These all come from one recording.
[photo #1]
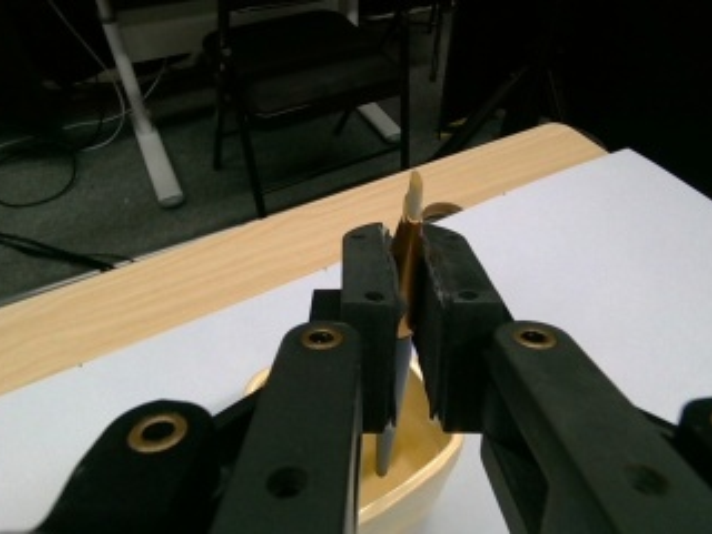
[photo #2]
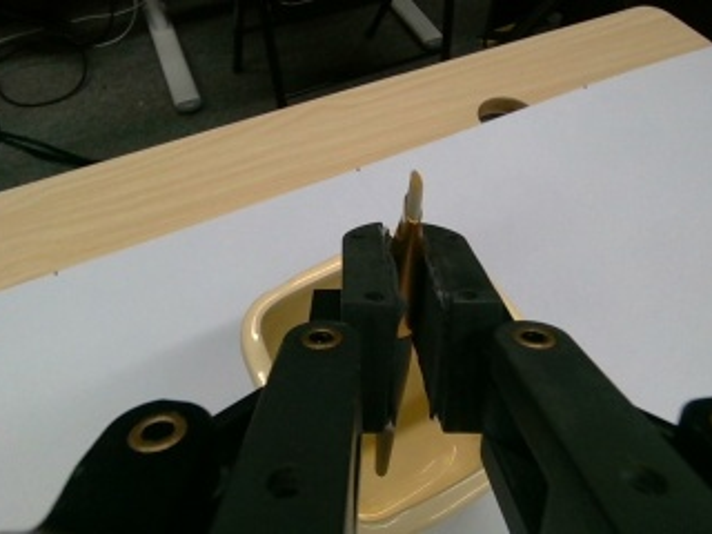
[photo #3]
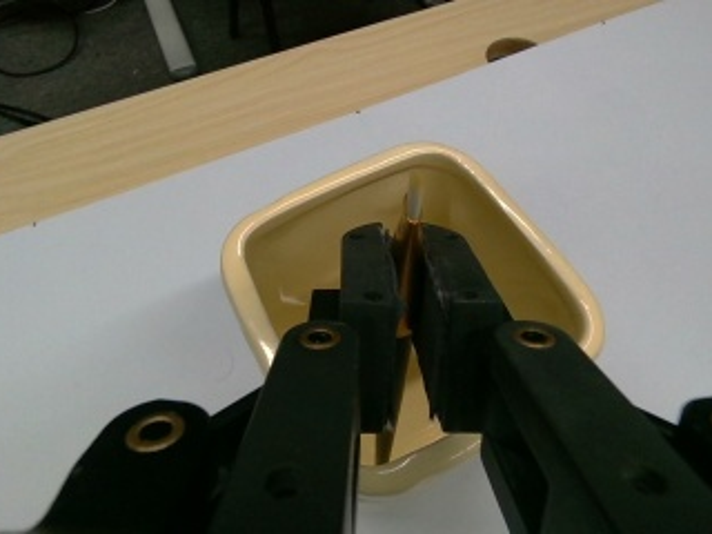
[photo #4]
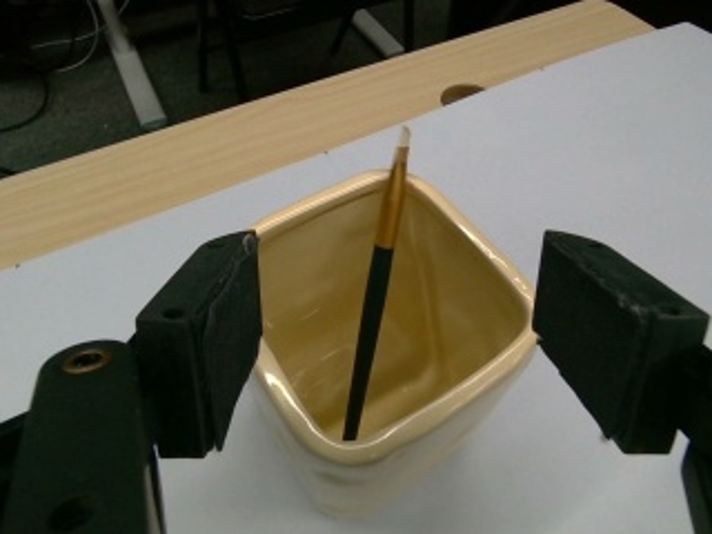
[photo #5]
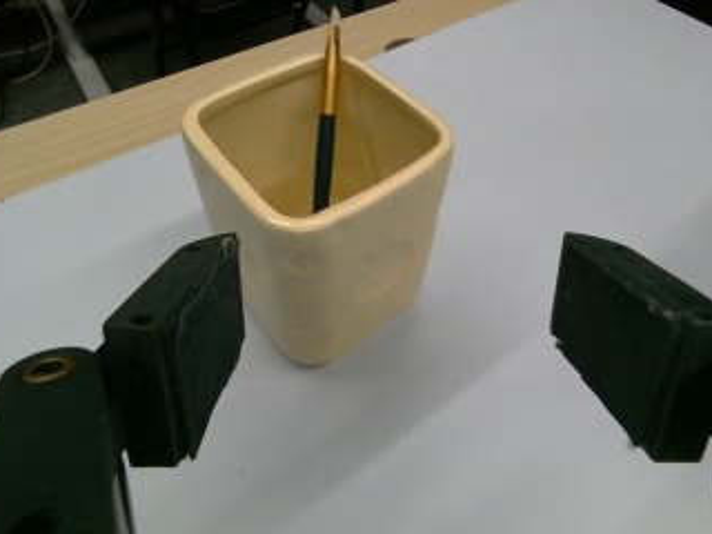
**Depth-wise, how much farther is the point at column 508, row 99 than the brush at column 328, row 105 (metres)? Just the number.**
0.17

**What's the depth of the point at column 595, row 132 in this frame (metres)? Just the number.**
0.35

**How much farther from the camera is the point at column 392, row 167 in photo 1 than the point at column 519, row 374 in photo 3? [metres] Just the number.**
1.45

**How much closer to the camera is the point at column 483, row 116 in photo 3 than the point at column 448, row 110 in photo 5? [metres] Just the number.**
0.06

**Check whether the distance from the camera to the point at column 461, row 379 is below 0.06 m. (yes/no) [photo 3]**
no

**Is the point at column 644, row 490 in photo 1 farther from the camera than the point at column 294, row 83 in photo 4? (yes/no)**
no

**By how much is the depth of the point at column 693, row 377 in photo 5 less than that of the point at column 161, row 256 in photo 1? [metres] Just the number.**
0.38

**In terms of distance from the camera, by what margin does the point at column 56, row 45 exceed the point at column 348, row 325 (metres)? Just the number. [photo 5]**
1.31

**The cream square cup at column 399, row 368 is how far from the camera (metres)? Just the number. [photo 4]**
0.24

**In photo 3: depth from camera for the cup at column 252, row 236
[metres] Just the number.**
0.13

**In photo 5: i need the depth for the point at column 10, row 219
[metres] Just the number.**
0.30

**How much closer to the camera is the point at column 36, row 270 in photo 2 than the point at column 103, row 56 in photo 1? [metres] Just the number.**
1.25

